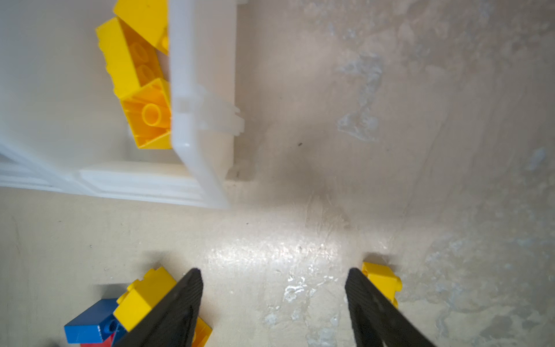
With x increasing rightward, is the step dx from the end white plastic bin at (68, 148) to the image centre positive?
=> Yes
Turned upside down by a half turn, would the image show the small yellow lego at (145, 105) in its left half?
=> No
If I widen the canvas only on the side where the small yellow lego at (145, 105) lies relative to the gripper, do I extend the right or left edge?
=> Left
